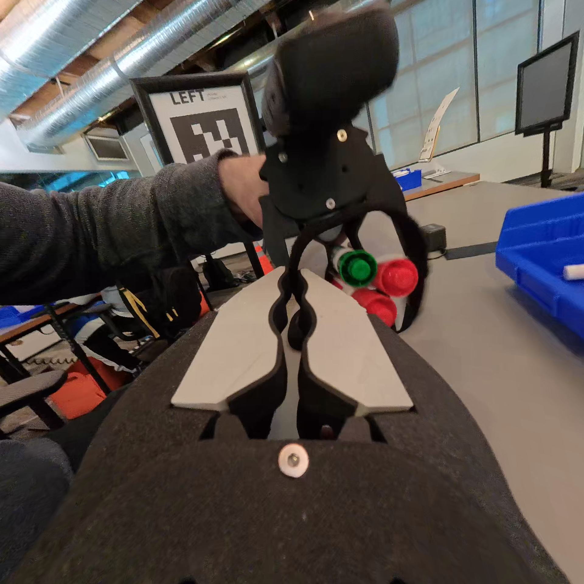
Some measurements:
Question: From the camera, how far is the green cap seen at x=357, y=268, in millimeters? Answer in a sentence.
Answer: The depth of the green cap seen at x=357, y=268 is 118 millimeters.

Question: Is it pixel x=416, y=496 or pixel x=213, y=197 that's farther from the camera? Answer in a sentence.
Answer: In terms of distance to the camera, between pixel x=416, y=496 and pixel x=213, y=197 the larger belongs to pixel x=213, y=197.

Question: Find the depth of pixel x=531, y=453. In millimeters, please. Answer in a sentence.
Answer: Relative to the camera, pixel x=531, y=453 sits at a depth of 168 millimeters.

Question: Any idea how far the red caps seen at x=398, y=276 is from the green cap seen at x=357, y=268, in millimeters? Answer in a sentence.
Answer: The estimated distance from the green cap seen at x=357, y=268 to the red caps seen at x=398, y=276 is 19 millimeters.

